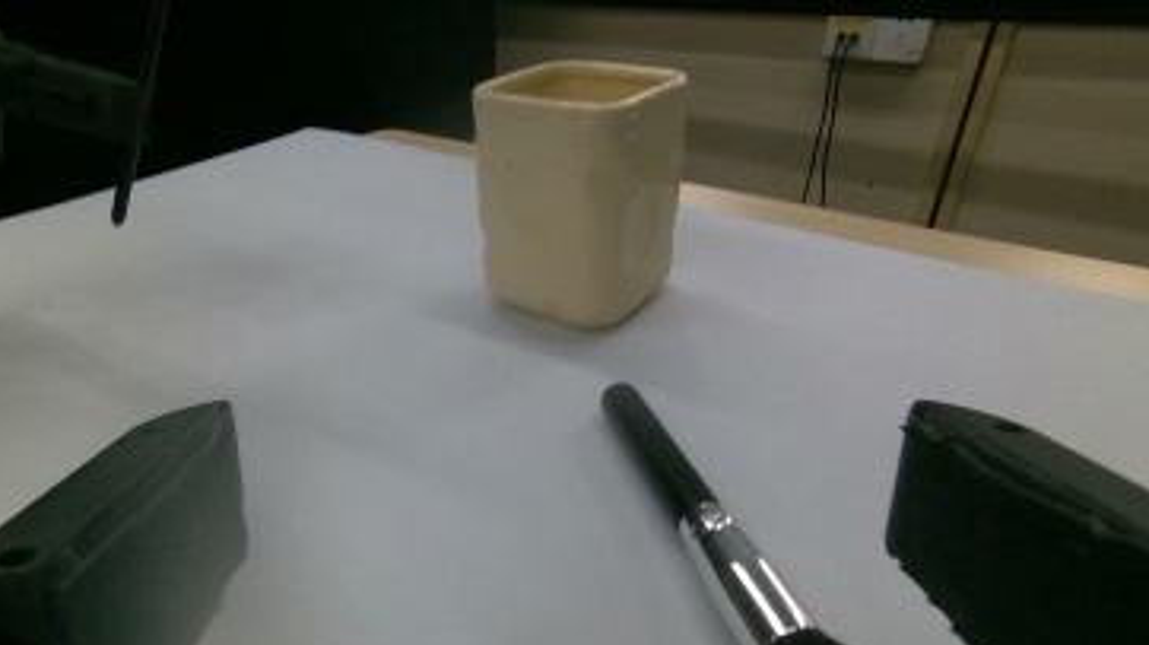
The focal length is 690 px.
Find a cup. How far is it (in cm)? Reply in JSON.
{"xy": [579, 192], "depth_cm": 29.6}
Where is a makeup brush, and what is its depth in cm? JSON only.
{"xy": [722, 557], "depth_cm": 20.1}
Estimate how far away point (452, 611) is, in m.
0.209
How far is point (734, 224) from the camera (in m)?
0.445
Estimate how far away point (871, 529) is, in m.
0.227
